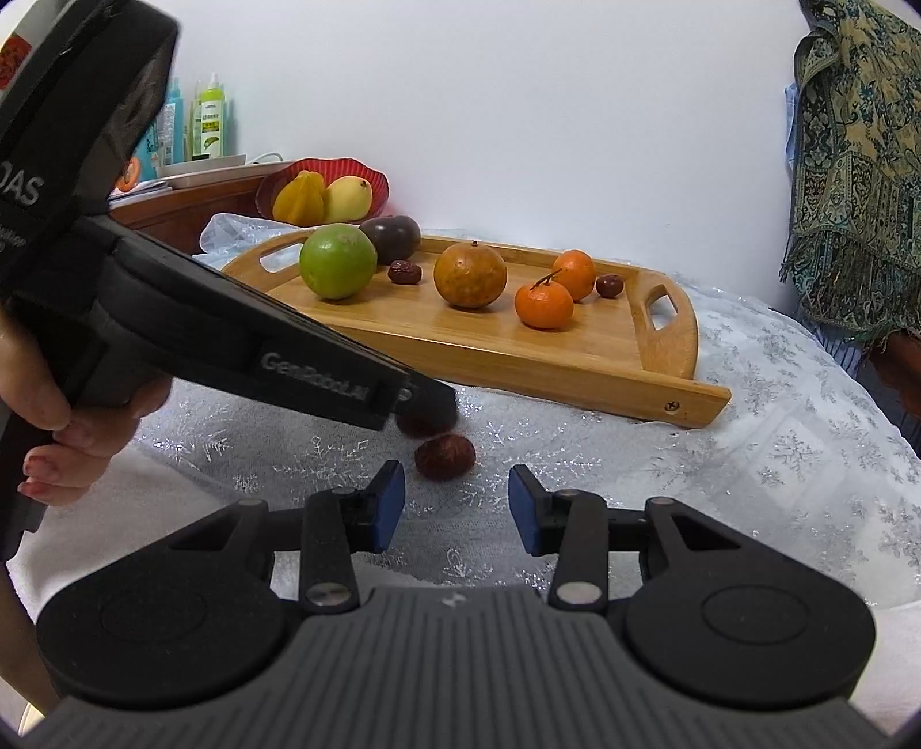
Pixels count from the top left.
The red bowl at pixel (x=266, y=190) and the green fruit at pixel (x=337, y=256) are 448mm apart.
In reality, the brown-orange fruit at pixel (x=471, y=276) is 53mm wide.
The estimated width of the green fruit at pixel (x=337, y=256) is 58mm.
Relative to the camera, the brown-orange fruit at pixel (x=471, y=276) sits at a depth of 295mm.
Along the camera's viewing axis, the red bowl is 616mm out.
